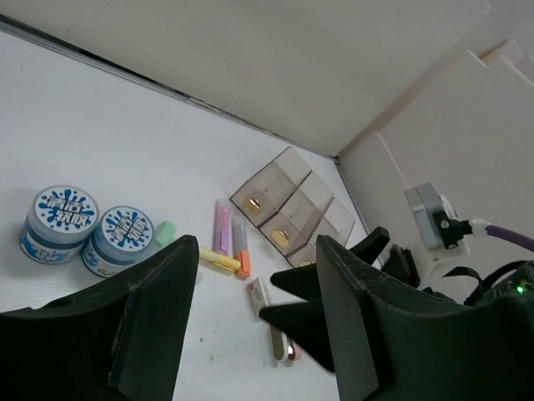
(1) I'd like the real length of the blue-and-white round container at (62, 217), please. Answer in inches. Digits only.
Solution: 3.6
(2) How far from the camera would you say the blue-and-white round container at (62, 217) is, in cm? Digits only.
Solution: 33.6
